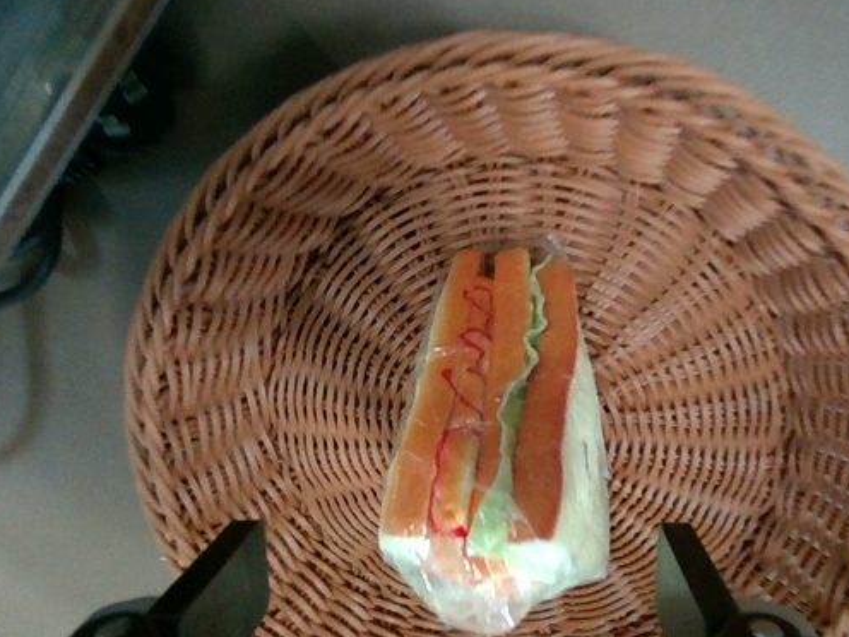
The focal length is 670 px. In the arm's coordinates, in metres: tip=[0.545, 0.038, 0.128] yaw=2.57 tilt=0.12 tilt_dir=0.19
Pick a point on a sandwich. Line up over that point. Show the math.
Sandwich: at (495, 434)
Where the gripper would land: (467, 533)
Error right in the image: about 0.005 m
Error up in the image: about 0.018 m
Image right, in the arm's axes = (cos(yaw), sin(yaw)) = (cos(2.57), sin(2.57)) = (-0.841, 0.541)
Image up, in the arm's axes = (-sin(yaw), cos(yaw)) = (-0.541, -0.841)
Move = error right * image right + error up * image up = 0.005 * (-0.841, 0.541) + 0.018 * (-0.541, -0.841) = (-0.014, -0.012) m
Target = tip + move = (0.545, 0.038) + (-0.014, -0.012) = (0.531, 0.026) m
Length of the move = sqrt((-0.014)^2 + (-0.012)^2) = 0.018 m
Lined up already (within 0.02 m)? 0.018 < 0.02, so yes
